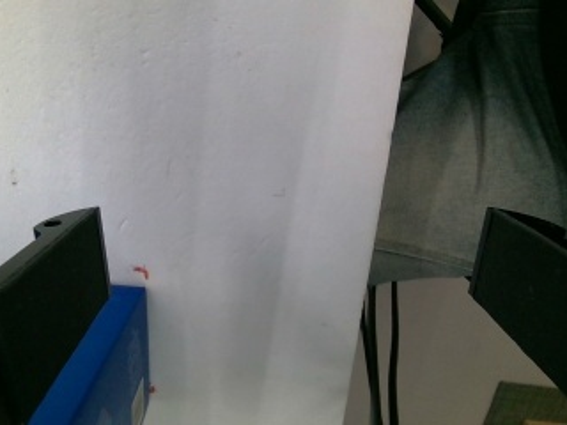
Between the surface at (289, 298) and the blue box @ (100, 363), what's the distance, in mm?

120 millimeters

How far away does the surface at (160, 36) sit from the point where this was shot, in mm?

199 millimeters

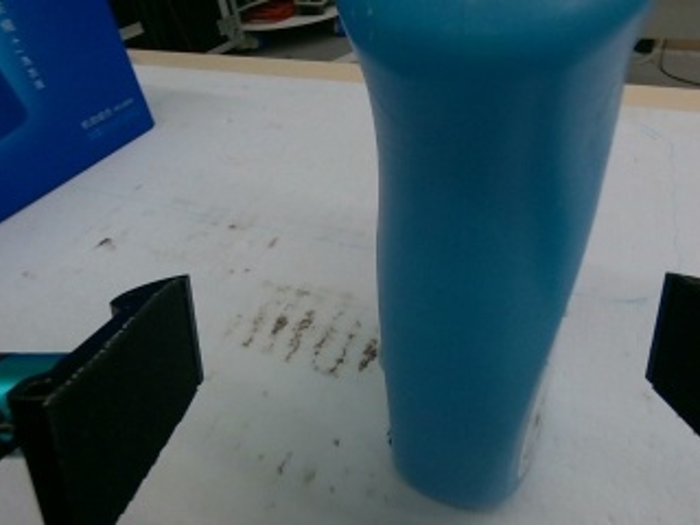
Between the surface at (276, 47) and the bottle @ (482, 239), what's the distance, in mm?

2495 millimeters

How far away does the surface at (567, 451) sit from the point where this was shot, in mm?

159 millimeters

